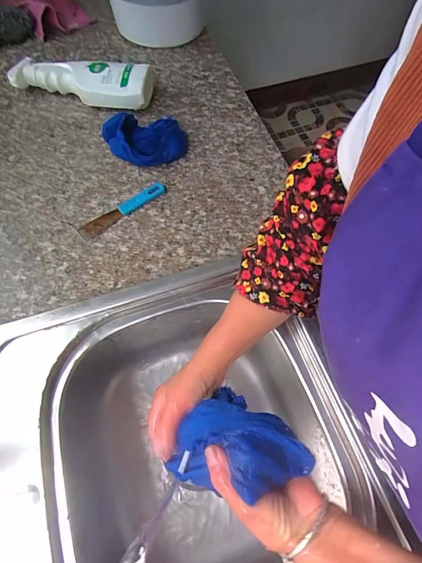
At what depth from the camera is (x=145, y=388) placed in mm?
493

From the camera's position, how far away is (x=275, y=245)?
30.7cm

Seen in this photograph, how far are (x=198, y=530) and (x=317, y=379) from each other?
0.854ft

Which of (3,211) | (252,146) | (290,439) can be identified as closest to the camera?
(290,439)

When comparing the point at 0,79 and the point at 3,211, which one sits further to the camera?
the point at 0,79

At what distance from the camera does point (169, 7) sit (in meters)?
0.485

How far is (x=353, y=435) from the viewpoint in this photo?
33.1 centimetres

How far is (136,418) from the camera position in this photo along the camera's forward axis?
47.9 centimetres

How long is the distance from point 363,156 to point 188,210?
11.54 inches

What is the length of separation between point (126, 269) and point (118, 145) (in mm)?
176

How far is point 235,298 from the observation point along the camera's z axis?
35.4 cm

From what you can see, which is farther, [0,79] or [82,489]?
[0,79]

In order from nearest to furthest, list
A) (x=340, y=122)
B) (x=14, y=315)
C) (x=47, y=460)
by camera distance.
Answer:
(x=47, y=460), (x=14, y=315), (x=340, y=122)

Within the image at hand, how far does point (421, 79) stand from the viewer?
0.479ft

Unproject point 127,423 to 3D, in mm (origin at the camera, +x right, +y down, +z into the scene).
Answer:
(-124, 211, 474)

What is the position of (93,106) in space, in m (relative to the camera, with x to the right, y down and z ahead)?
(-0.184, -0.272, 0.496)

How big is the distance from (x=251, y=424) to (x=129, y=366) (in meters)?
0.257

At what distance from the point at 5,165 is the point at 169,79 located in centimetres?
29.0

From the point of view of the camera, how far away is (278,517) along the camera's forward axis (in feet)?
0.847

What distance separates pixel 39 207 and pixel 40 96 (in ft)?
0.664

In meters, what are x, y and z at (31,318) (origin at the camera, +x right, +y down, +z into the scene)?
(-0.210, 0.043, 0.373)

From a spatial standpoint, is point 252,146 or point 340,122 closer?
point 252,146

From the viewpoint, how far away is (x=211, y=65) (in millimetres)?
544
